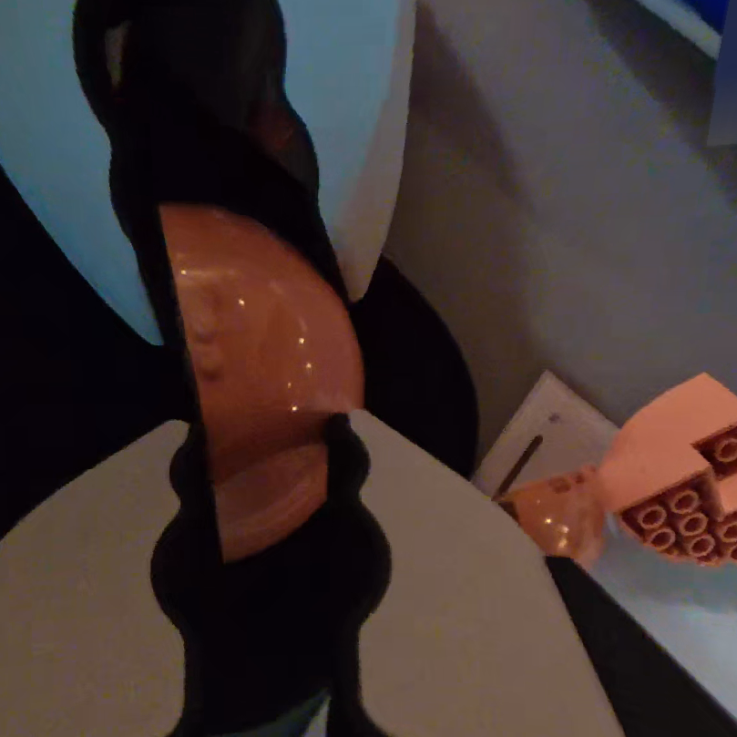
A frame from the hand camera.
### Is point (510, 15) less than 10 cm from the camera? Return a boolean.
false

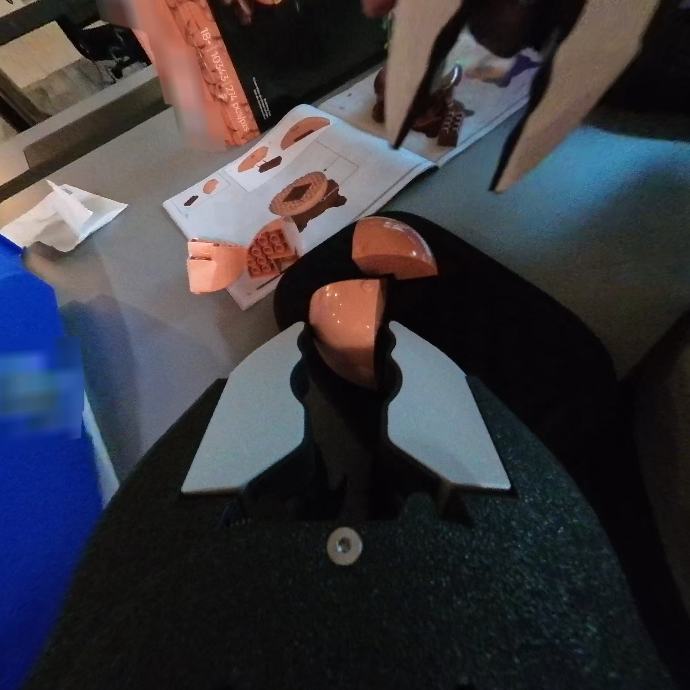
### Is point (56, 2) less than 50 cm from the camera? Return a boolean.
false

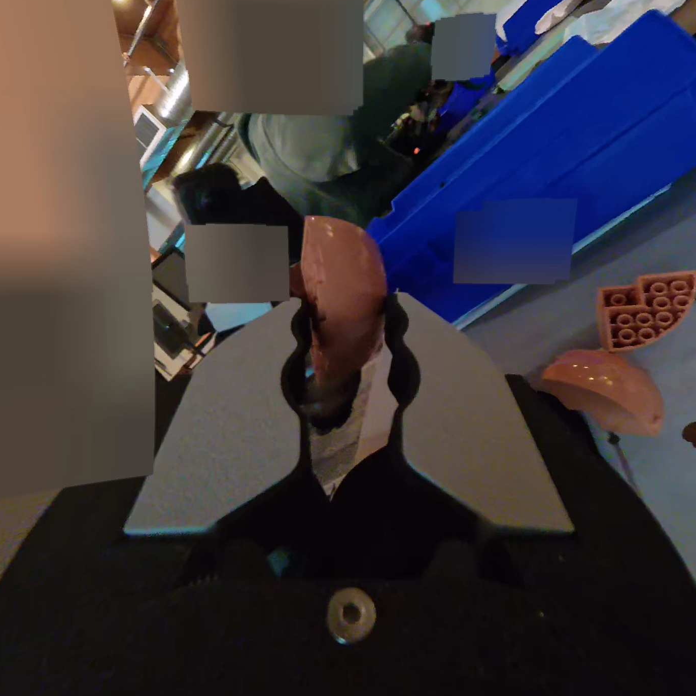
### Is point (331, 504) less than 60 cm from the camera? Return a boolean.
true

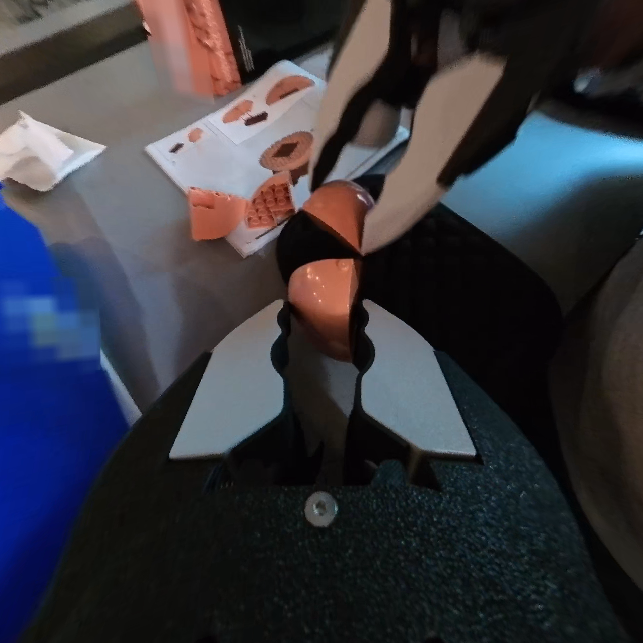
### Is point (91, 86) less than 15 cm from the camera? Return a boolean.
false

